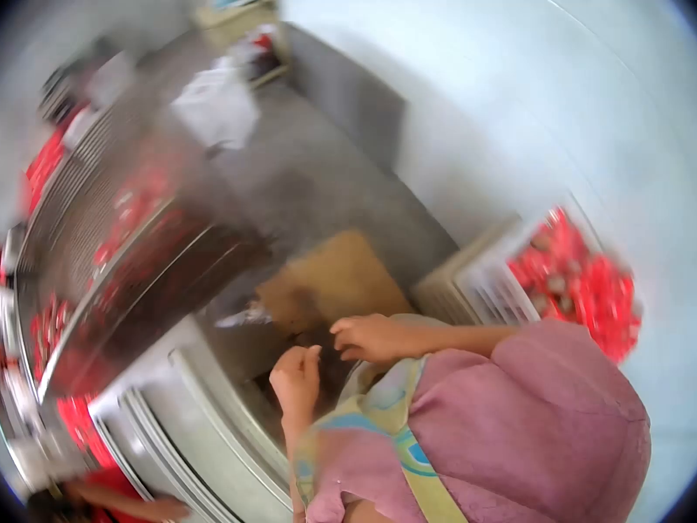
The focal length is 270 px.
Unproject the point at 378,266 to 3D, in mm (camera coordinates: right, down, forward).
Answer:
(148, 24, 1312)

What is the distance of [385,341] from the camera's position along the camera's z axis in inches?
15.08

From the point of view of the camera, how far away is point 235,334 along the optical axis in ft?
4.084

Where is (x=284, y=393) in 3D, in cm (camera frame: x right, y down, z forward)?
(-9.5, 19.5, 35.4)

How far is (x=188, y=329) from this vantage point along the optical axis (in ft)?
1.775

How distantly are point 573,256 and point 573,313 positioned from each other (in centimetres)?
13.6

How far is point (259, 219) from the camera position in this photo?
1278 millimetres

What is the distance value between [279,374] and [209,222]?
0.428 m

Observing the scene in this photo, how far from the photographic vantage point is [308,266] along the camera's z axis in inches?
51.81

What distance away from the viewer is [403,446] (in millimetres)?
175

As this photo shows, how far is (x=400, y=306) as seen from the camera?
128.1 centimetres

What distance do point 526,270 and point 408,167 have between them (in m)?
0.920

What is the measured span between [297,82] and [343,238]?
1059 mm

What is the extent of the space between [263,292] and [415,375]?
1122mm

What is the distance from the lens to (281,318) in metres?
1.276

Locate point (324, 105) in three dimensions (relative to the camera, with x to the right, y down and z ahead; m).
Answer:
(-0.136, -0.879, 1.331)

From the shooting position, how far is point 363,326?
1.336ft
